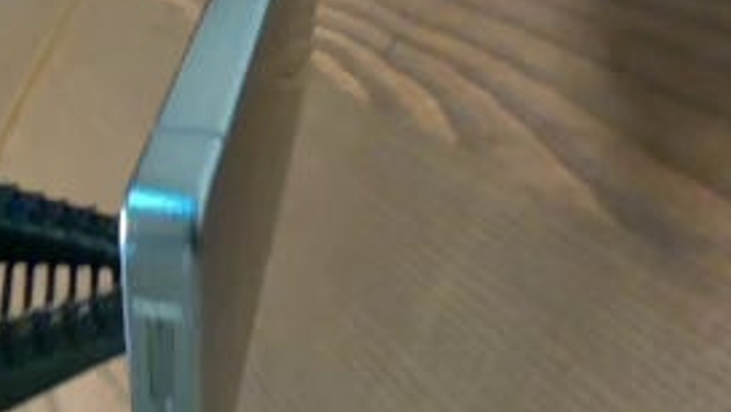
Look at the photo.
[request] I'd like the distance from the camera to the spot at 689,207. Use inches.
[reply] ~10.0 in
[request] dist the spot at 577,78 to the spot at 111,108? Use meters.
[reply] ~0.364 m
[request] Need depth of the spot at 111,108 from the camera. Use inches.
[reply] ~22.7 in
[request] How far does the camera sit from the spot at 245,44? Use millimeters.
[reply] ~109 mm
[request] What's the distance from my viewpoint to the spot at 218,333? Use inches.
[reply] ~4.2 in
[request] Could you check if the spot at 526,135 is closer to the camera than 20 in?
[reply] yes
